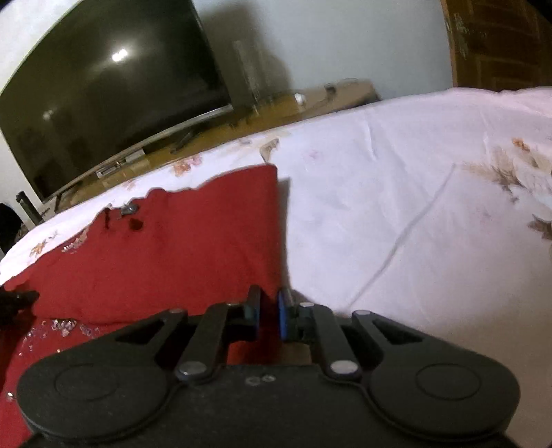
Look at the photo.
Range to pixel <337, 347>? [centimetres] 6.6 centimetres
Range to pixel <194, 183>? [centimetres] 32.8 centimetres
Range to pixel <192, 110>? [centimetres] 77.6 centimetres
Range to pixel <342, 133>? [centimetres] 31.5 centimetres
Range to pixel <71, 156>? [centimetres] 85.6 centimetres
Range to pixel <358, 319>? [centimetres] 8.3 centimetres
